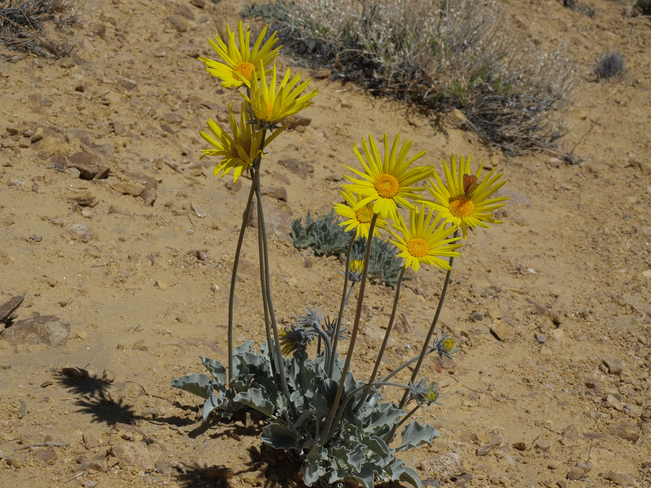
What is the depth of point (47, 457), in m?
2.21
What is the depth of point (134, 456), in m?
2.29
